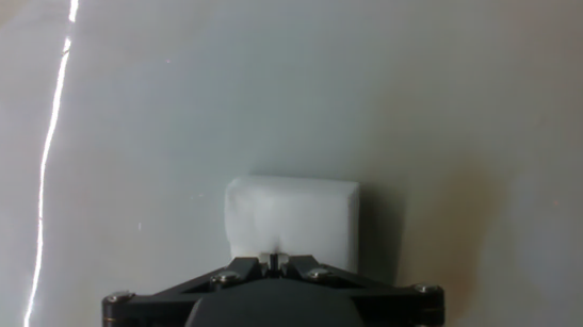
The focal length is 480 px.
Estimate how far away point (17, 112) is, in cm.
30.2
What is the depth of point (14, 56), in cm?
30.4
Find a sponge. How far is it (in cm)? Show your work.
Pixel: (291, 214)
Edges: (225, 218), (357, 227)
Apparent size = √((357 - 225)² + (227 - 218)²) = 132 px
True size ≈ 6.8 cm
Distance from the camera = focal length × true size / apparent size = 480 × 6.8 / 132 = 24.7 cm
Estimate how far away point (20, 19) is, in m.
0.30
